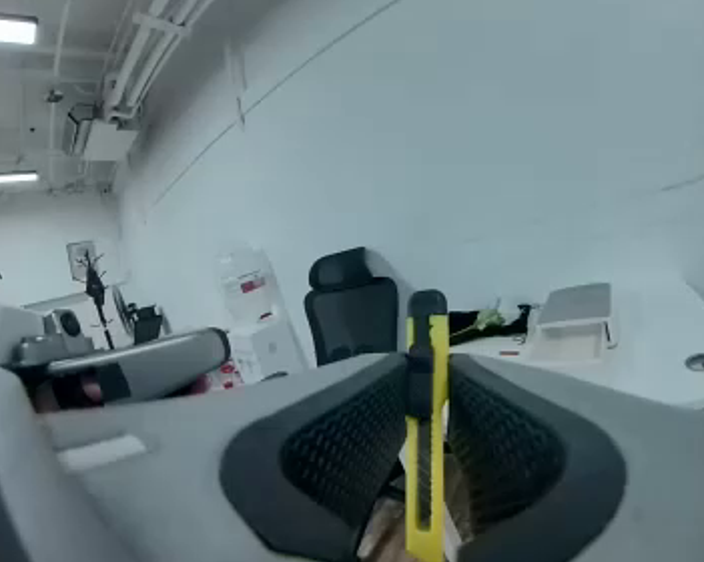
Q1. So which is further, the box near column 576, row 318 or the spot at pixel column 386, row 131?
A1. the spot at pixel column 386, row 131

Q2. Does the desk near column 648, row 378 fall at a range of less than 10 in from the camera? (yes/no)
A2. no

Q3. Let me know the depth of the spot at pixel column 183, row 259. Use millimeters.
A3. It's 2884 mm away.

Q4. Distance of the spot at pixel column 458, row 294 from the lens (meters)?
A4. Roughly 1.187 m.

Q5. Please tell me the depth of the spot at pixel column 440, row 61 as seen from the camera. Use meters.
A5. The spot at pixel column 440, row 61 sits about 0.920 m away.

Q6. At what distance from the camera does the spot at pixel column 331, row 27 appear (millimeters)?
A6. It's roughly 1168 mm from the lens.

